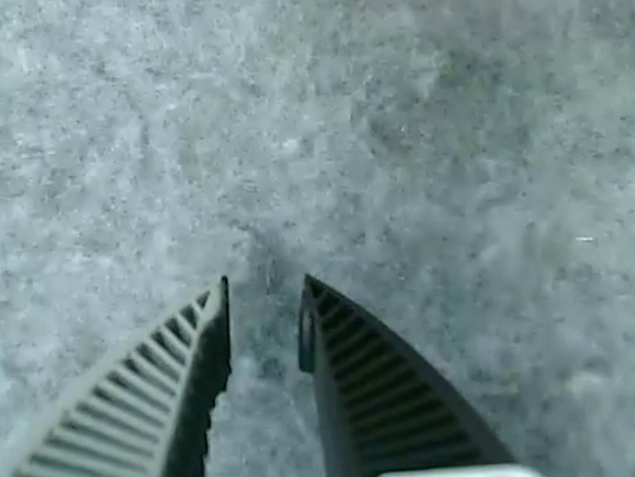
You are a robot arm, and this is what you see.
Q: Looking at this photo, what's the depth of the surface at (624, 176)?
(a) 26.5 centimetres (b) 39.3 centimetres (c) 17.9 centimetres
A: (c) 17.9 centimetres
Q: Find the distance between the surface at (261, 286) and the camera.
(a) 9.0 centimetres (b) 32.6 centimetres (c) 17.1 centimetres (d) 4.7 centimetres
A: (c) 17.1 centimetres
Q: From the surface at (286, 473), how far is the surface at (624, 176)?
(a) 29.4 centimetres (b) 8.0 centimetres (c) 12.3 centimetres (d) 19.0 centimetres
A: (c) 12.3 centimetres
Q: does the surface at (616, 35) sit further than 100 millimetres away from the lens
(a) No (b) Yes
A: (b) Yes
